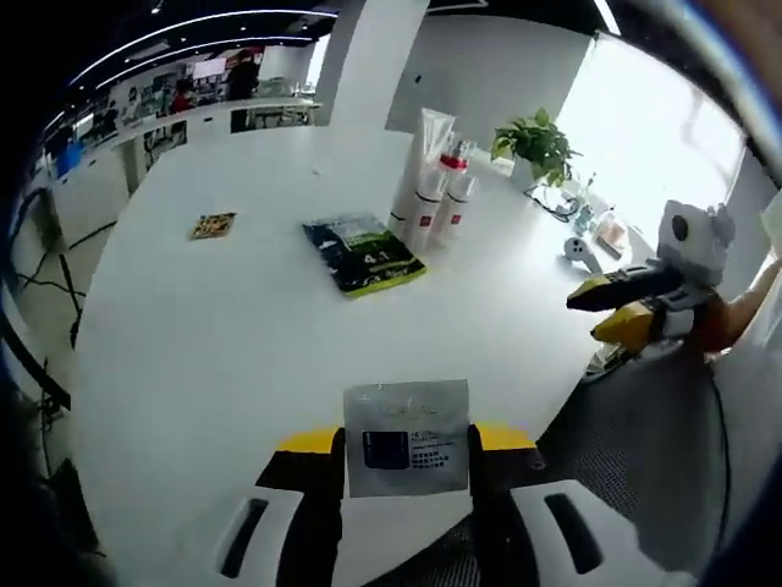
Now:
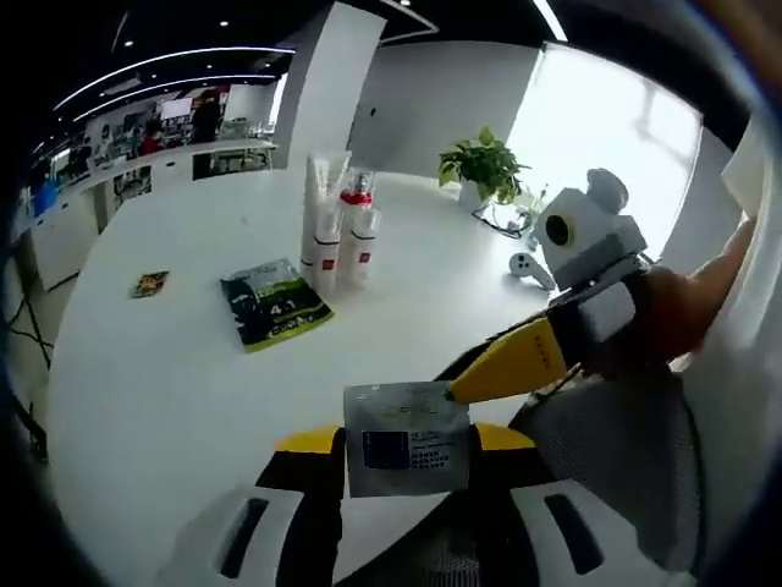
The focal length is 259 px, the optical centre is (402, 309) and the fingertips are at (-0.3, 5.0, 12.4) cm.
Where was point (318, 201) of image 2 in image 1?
[423, 159]
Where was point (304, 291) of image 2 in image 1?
[395, 244]
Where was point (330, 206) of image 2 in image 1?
[433, 165]
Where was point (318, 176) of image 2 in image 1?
[425, 137]
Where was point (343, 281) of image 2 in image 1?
[431, 240]
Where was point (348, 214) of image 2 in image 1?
[446, 176]
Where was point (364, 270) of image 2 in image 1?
[452, 232]
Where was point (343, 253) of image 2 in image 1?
[440, 212]
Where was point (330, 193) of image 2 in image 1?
[433, 154]
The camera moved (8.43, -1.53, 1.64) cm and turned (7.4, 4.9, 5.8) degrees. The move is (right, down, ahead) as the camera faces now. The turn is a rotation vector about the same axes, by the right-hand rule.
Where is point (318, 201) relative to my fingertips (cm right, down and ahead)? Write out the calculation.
Match in image 1: (423, 159)
Lens distortion: too large to triangulate
Depth ≈ 27.6 cm
Right of the camera ≈ -10.0 cm
Down from the camera ≈ -12.8 cm
From the fingertips = (right, down, depth) − fingertips = (-10.0, -12.8, 27.6) − (-0.3, 5.0, 12.4) = (-9.7, -17.8, 15.2) cm
Would closing now pinch that exact spot? no
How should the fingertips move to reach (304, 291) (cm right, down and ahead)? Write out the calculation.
Match in image 1: (395, 244)
Lens distortion: too large to triangulate
Depth ≈ 32.6 cm
Right of the camera ≈ -13.0 cm
Down from the camera ≈ -2.4 cm
From the fingertips = (right, down, depth) − fingertips = (-13.0, -2.4, 32.6) − (-0.3, 5.0, 12.4) = (-12.7, -7.4, 20.2) cm
Would closing now pinch that exact spot? no
